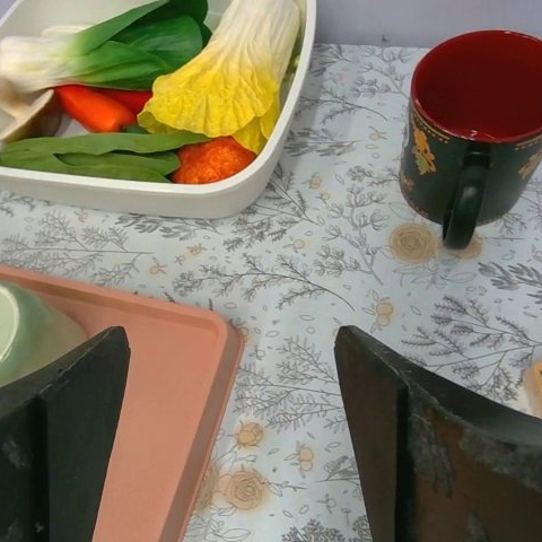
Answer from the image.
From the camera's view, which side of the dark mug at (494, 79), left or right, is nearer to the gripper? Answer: Left.
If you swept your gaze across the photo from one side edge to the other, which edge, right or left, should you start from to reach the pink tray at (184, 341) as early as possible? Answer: Left.
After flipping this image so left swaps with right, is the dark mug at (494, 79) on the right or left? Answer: Left.
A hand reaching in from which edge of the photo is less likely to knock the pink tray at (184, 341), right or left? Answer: Right.
